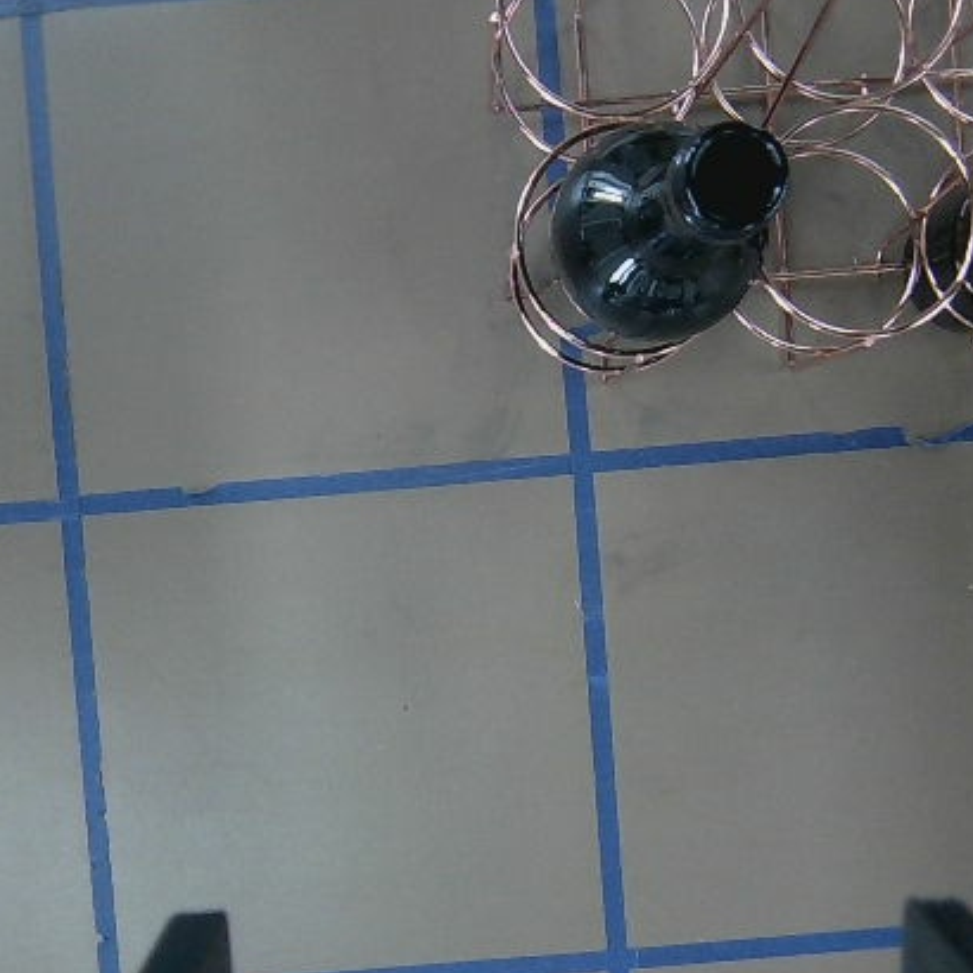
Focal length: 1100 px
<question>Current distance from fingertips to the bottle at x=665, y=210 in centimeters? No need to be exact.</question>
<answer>About 20 cm.</answer>
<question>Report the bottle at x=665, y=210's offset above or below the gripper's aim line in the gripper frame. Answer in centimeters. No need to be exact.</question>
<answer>Up by 13 cm.</answer>
